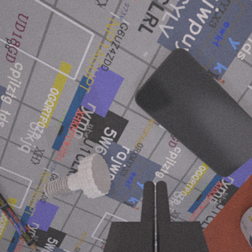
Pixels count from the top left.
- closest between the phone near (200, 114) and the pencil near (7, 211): the phone
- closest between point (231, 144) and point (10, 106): point (231, 144)
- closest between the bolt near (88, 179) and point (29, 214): the bolt near (88, 179)
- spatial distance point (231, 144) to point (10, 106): 265mm
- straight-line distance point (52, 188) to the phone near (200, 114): 191mm
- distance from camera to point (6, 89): 227mm
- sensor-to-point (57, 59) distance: 208mm
